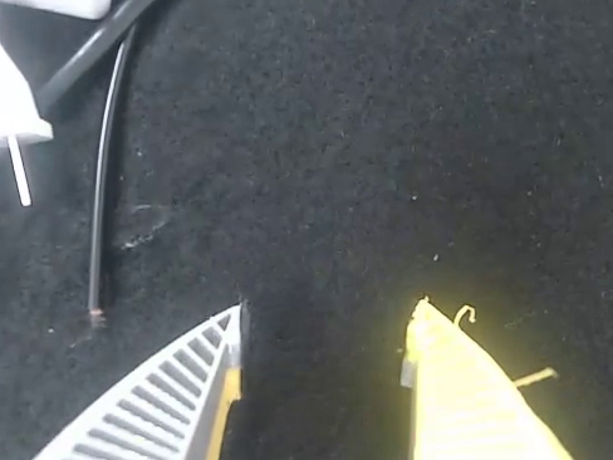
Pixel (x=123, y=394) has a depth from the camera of 9.6 cm.
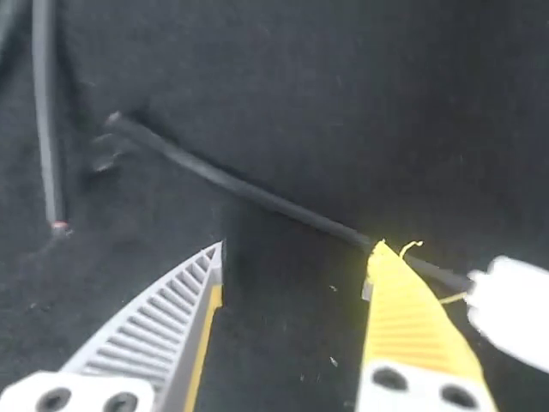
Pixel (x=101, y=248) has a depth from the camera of 13.1 cm.
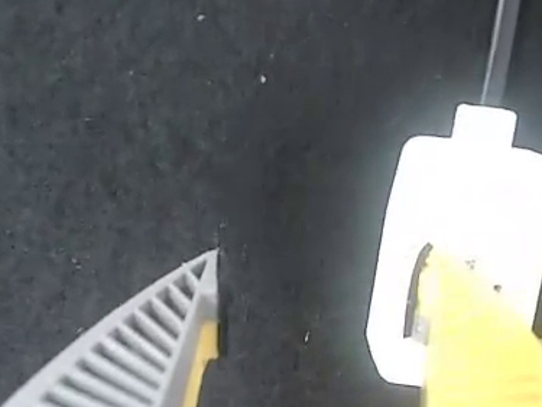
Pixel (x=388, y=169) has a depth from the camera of 14.2 cm.
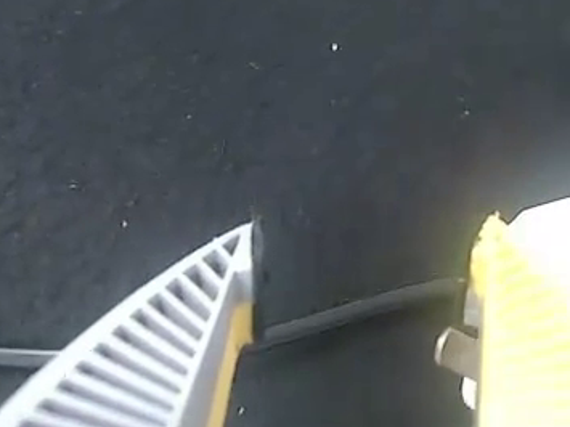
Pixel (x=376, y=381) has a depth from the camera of 18.7 cm.
